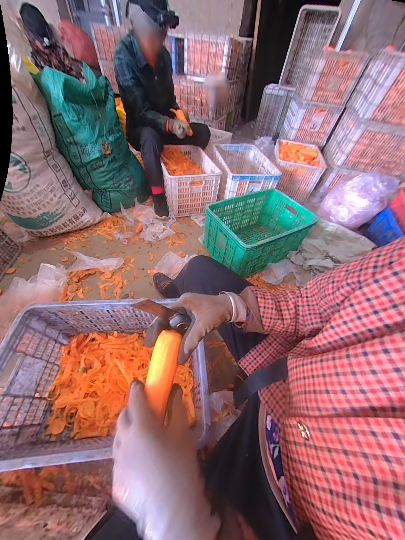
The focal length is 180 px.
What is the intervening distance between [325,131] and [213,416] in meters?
2.087

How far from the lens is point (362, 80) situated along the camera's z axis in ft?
3.882

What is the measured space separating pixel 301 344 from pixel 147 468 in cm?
25.0

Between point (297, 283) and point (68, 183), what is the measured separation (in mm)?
1339

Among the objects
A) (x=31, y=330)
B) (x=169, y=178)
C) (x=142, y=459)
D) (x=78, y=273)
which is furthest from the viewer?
(x=169, y=178)

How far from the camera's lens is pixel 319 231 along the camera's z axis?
1.045 meters

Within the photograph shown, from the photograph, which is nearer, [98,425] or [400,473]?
[400,473]

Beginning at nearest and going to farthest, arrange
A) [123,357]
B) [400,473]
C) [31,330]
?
[400,473] → [31,330] → [123,357]

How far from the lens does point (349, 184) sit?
0.953 m

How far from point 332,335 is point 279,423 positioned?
0.160 m

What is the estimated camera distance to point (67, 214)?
3.211ft

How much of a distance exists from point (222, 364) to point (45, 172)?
1.179 m

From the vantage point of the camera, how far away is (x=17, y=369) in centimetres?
48.2

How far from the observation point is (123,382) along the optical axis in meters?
0.595

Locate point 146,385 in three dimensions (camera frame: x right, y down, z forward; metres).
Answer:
(-0.075, 0.153, 0.236)

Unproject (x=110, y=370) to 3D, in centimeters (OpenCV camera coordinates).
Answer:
(-32.4, 35.2, 63.0)

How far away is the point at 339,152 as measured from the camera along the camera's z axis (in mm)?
1285

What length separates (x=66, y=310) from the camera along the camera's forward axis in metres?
0.543

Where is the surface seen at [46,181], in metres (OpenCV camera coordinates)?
(-0.751, -0.426, 0.860)

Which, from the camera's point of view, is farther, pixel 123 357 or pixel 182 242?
pixel 182 242

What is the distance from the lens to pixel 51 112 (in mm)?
814

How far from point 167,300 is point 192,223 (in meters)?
0.774

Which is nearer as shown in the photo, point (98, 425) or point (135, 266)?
point (98, 425)
